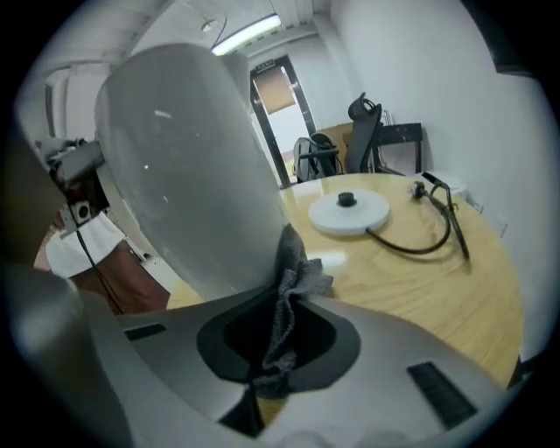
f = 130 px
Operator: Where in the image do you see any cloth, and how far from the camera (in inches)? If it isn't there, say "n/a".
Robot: (287,293), 3.6 inches
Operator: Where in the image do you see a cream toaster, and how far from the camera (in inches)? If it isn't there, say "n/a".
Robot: n/a
